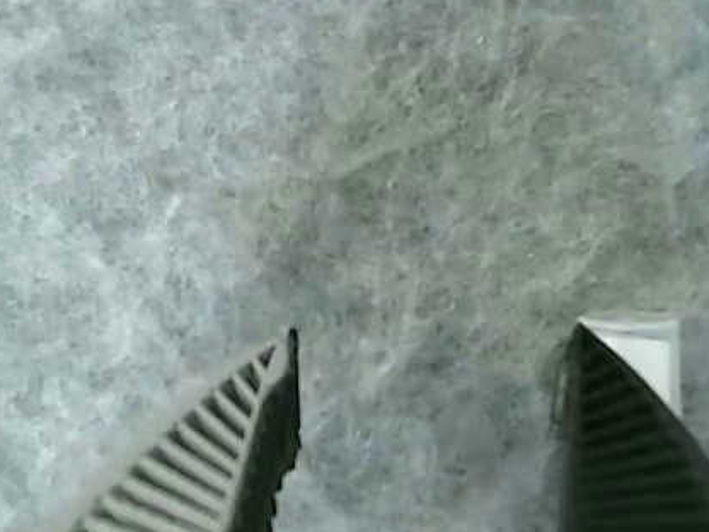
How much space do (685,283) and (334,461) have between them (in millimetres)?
69

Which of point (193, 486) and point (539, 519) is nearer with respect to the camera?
point (193, 486)

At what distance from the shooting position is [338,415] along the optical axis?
13.6 cm

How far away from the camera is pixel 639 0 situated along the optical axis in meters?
0.127

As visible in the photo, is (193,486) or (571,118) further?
(571,118)

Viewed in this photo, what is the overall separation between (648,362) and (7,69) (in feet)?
0.391

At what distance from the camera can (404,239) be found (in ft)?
0.433

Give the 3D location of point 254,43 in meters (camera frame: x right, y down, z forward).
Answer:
(-0.017, -0.037, 0.129)

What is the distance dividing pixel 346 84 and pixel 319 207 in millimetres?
21

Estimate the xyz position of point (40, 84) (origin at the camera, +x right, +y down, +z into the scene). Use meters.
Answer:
(-0.052, -0.030, 0.131)

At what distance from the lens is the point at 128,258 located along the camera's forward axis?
13.4cm

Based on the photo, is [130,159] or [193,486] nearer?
[193,486]

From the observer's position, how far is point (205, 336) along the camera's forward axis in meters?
0.135

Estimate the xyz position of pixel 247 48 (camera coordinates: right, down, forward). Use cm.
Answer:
(-1.8, -3.6, 12.9)

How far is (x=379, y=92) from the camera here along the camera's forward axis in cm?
12.9

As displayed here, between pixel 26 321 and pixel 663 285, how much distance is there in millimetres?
111

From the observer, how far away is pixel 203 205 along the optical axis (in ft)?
0.434

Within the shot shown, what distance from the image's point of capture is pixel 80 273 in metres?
0.135

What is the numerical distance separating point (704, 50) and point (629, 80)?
0.013 meters

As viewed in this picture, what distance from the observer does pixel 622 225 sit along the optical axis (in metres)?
0.131
